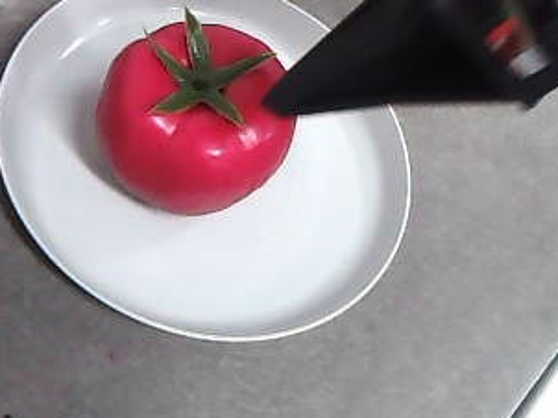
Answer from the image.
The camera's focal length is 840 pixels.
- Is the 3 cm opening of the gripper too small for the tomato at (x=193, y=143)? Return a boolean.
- true
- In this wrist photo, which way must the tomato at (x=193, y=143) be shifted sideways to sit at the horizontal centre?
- right
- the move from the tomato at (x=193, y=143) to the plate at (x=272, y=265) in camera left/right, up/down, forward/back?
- right: 2.5 cm / down: 5.0 cm / forward: 5.0 cm
